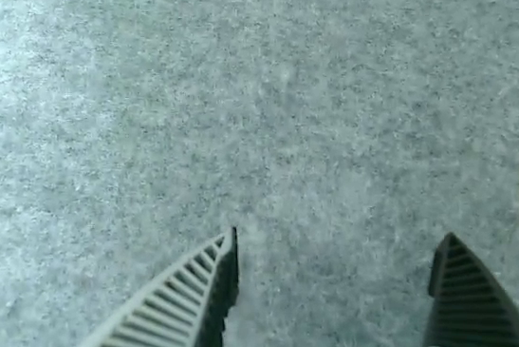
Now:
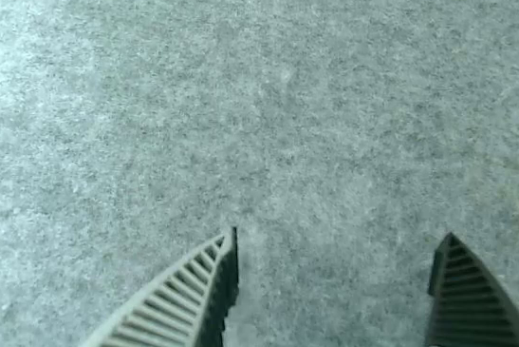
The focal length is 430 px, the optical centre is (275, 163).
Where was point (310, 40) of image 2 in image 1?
[310, 39]
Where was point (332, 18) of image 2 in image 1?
[332, 17]
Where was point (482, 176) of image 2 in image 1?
[479, 175]
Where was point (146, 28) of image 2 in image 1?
[147, 27]
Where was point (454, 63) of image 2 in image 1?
[452, 62]
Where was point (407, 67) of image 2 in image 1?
[406, 66]
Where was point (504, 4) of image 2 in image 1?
[502, 3]
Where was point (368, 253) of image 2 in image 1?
[366, 250]
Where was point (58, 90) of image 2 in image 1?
[60, 89]
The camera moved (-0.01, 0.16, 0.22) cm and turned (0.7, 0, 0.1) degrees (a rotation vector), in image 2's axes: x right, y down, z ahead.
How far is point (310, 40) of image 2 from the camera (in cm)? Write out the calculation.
Same point in image 1: (310, 39)
Lens distortion: small
Corrected for the turn = (310, 39) rotated by (-0.7, 0, -0.1) degrees = (310, 45)
Parallax in y = 45 - 40 = 5 px, too small to triangulate
Depth ≈ 21.1 cm
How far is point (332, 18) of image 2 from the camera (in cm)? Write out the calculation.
Same point in image 1: (332, 17)
Lens distortion: small
Corrected for the turn = (332, 17) rotated by (-0.7, 0, -0.1) degrees = (332, 23)
Parallax in y = 23 - 18 = 5 px, too small to triangulate
Depth ≈ 21.8 cm
